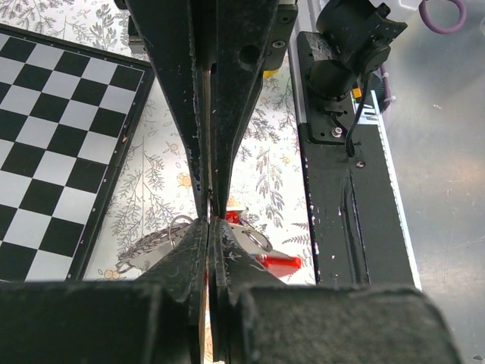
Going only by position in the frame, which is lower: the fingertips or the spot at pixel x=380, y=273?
the spot at pixel x=380, y=273

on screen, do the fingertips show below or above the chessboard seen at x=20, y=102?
below

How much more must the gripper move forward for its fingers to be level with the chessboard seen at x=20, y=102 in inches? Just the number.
9.4

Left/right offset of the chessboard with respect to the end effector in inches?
left by 9.1

